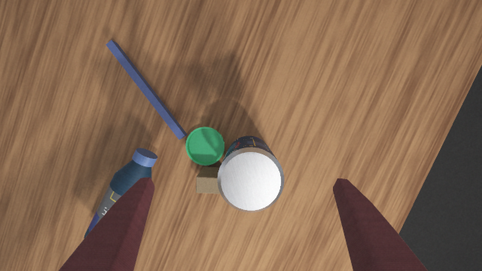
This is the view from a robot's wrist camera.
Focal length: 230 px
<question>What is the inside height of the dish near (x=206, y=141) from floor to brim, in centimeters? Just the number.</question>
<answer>1</answer>
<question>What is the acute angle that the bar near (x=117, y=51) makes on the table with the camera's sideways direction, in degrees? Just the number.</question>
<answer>53</answer>
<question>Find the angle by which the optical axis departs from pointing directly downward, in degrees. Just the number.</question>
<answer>6</answer>
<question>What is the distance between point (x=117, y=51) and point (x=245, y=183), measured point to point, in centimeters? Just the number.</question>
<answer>26</answer>
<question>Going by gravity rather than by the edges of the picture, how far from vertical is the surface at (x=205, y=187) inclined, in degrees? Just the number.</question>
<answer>90</answer>
